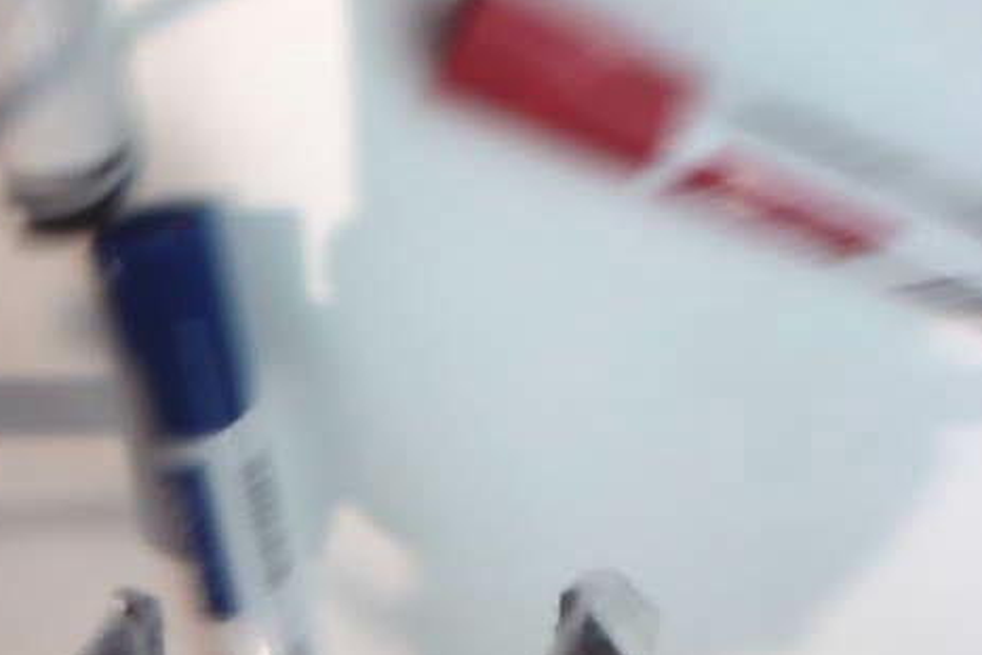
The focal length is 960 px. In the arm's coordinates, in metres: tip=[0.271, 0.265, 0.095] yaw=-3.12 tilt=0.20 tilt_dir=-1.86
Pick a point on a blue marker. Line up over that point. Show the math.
Blue marker: at (201, 422)
Spot straight below the gripper: (380, 327)
Gap right in the picture ≈ -0.027 m
Gap up in the picture ≈ -0.010 m
Picture right, in the arm's axes = (cos(yaw), sin(yaw)) = (cos(-3.12), sin(-3.12)) = (-1.000, -0.022)
Picture up, in the arm's axes = (-sin(yaw), cos(yaw)) = (0.022, -1.000)
Move = gap right × picture right + gap up × picture up = -0.027 × (-1.000, -0.022) + (-0.010) × (0.022, -1.000) = (0.027, 0.011) m
Target = tip + move = (0.271, 0.265) + (0.027, 0.011) = (0.298, 0.276) m
Length of the move = √(0.027² + 0.011²) = 0.029 m
Lined up before moving (within 0.02 m)? 0.029 ≥ 0.02, so no
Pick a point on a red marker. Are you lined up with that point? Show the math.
Red marker: at (612, 102)
Spot straight below the gripper: (380, 327)
Gap right in the picture ≈ 0.030 m
Gap up in the picture ≈ 0.040 m
Picture right, in the arm's axes = (cos(yaw), sin(yaw)) = (cos(-3.12), sin(-3.12)) = (-1.000, -0.022)
Picture up, in the arm's axes = (-sin(yaw), cos(yaw)) = (0.022, -1.000)
Move = gap right × picture right + gap up × picture up = 0.030 × (-1.000, -0.022) + 0.040 × (0.022, -1.000) = (-0.029, -0.041) m
Target = tip + move = (0.271, 0.265) + (-0.029, -0.041) = (0.242, 0.224) m
Length of the move = √((-0.029)² + (-0.041)²) = 0.050 m
Lined up (within 0.02 m)? 0.050 ≥ 0.02, so no
